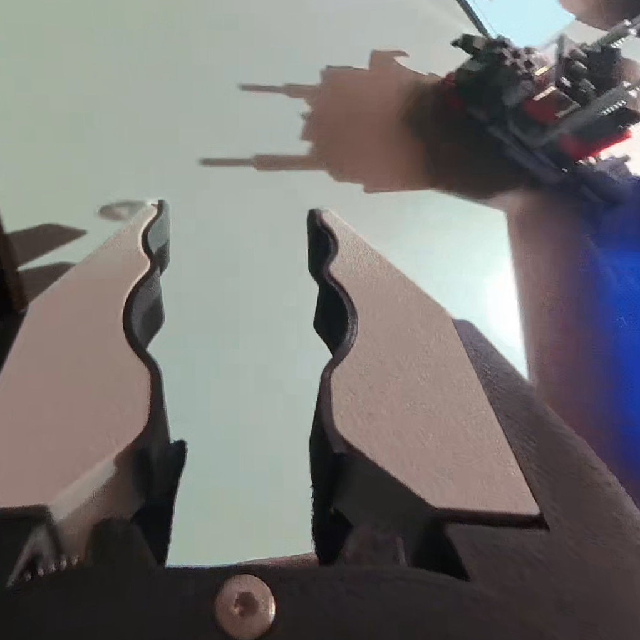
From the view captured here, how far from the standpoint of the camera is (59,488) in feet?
0.208

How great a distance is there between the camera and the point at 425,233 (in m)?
0.221

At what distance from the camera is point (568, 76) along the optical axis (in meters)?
0.225

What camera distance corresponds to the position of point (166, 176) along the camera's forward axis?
159 mm

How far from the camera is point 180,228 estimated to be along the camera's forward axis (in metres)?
0.158

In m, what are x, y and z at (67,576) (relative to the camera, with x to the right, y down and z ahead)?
(-0.027, 0.026, 0.053)

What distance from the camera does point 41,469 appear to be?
2.55 inches

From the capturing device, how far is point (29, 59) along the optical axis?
0.140 meters

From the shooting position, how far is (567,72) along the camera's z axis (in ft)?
0.737

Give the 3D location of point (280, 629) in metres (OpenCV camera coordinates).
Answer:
(-0.005, 0.030, 0.053)

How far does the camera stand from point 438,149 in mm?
238
